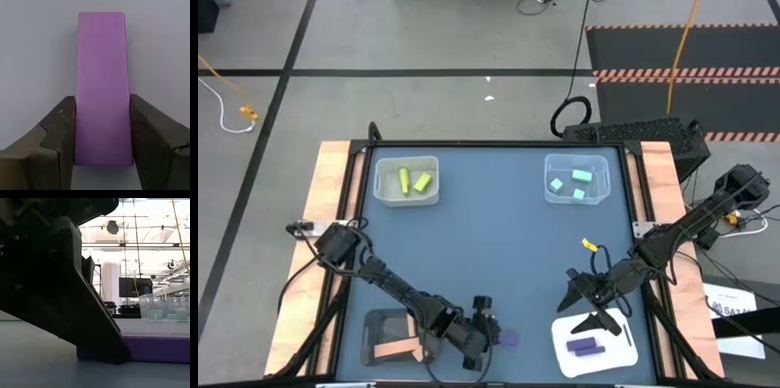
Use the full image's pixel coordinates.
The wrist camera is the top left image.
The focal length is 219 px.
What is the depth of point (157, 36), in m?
0.13
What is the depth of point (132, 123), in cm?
9.1
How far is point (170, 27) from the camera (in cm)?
13.4
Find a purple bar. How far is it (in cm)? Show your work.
Position in the image: (102, 75)
Edge pixels: (103, 12), (103, 165)
Size in pixels = 165 - 12 = 153 px
Physical size: about 7.4 cm
Depth = focal length * physical size / size in pixels = 219 * 7.4 / 153 = 10.6 cm
